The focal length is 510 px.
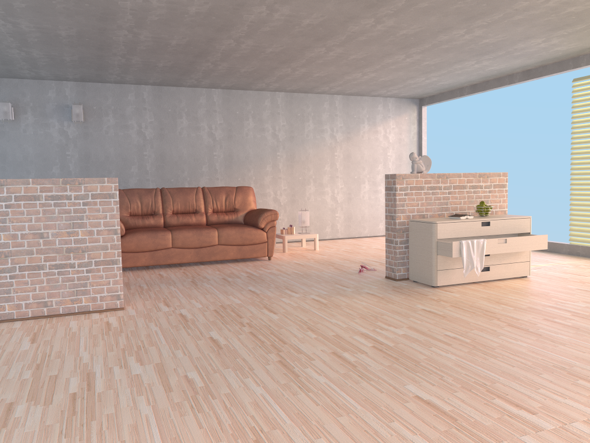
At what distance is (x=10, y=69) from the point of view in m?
6.37

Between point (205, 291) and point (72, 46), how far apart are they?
9.79 ft

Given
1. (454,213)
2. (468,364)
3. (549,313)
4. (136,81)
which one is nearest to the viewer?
(468,364)

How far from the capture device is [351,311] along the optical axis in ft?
12.8

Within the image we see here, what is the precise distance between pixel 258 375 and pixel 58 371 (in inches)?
43.0

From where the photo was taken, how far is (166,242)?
6.06 m

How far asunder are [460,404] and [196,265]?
14.9ft

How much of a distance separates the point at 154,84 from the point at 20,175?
88.0 inches

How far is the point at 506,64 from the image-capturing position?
664 cm

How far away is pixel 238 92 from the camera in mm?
8068

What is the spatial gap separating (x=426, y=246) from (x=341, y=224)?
4.17 m

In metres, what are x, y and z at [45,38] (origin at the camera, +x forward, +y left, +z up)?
(5.10, 2.49, 1.82)

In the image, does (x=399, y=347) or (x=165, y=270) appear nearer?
(x=399, y=347)

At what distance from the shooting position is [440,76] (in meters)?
7.33

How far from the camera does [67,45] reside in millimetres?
5361

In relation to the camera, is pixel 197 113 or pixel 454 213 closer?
pixel 454 213

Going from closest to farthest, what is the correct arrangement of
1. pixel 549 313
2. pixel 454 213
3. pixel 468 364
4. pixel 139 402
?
1. pixel 139 402
2. pixel 468 364
3. pixel 549 313
4. pixel 454 213

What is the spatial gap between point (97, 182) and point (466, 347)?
9.56 ft

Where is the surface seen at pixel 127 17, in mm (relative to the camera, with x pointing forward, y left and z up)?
(4489, 1476, 1795)

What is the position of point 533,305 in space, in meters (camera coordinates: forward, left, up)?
(3.97, -1.85, -0.65)

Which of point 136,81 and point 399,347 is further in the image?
point 136,81

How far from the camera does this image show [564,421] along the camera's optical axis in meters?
2.07

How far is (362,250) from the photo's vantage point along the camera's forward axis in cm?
736
